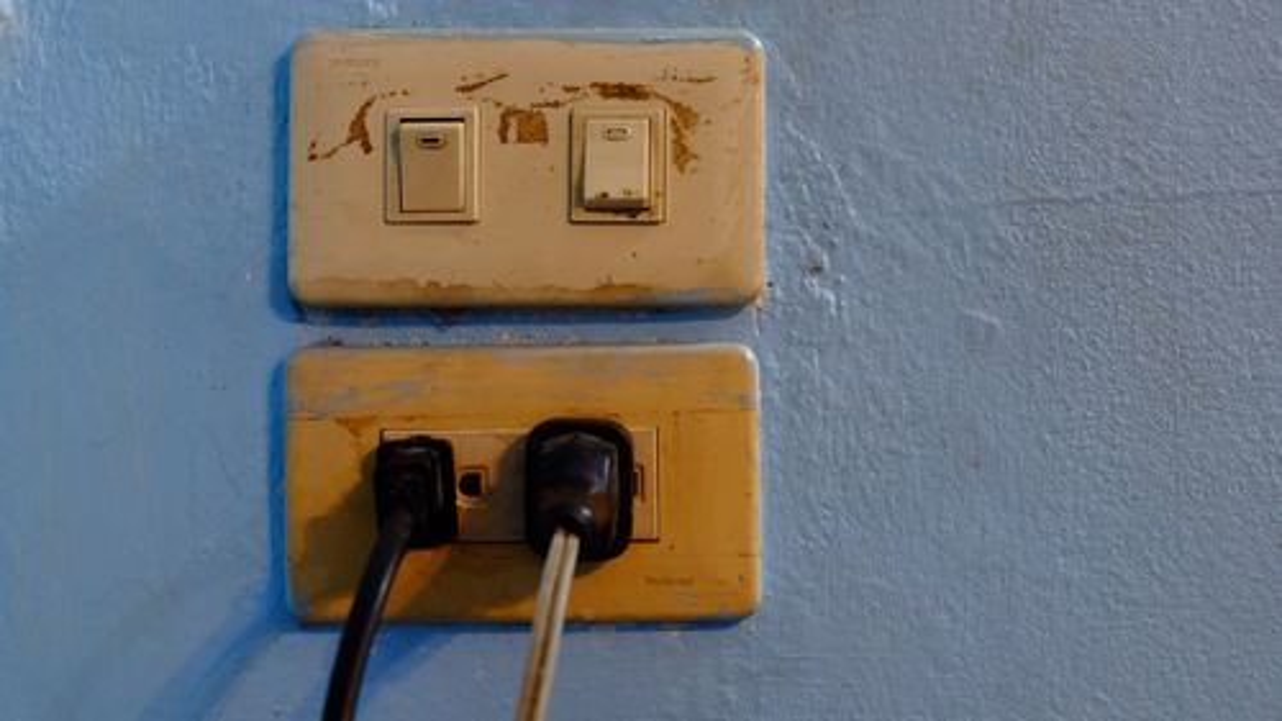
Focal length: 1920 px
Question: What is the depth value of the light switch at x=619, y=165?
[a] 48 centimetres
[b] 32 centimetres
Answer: [a] 48 centimetres

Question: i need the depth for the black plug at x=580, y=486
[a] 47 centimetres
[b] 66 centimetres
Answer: [a] 47 centimetres

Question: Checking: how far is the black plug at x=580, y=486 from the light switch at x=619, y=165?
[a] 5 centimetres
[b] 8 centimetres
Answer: [b] 8 centimetres

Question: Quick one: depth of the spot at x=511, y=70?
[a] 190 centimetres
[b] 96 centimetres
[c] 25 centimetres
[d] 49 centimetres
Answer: [d] 49 centimetres

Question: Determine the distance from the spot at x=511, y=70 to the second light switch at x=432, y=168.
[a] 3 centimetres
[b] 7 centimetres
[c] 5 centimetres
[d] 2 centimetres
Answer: [a] 3 centimetres

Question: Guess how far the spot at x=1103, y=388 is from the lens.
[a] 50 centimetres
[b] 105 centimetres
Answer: [a] 50 centimetres

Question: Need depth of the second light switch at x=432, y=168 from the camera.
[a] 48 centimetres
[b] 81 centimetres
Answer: [a] 48 centimetres

